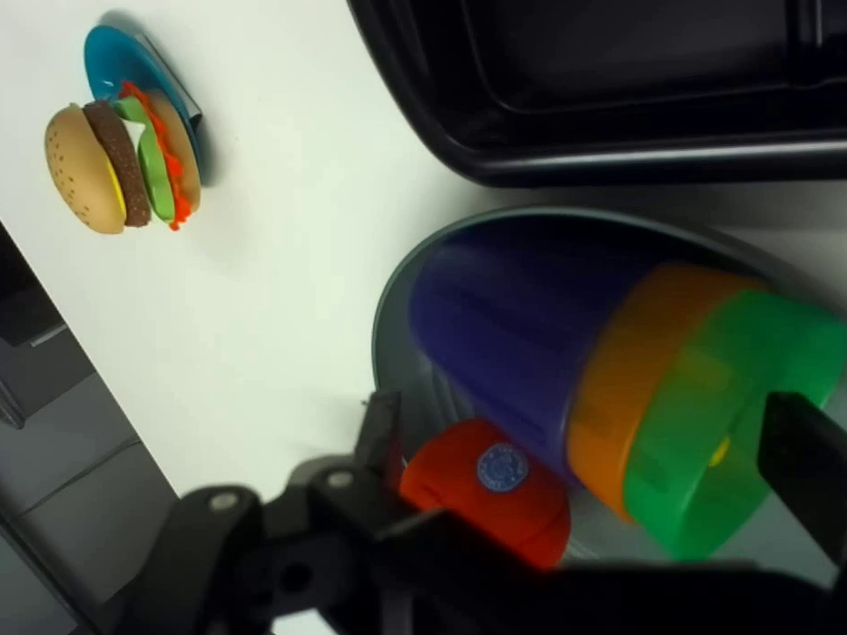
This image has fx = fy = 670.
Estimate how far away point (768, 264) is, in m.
0.181
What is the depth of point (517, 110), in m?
0.233
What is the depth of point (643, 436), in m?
0.171
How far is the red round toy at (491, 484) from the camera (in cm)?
30.9
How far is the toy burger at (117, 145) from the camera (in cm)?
33.5
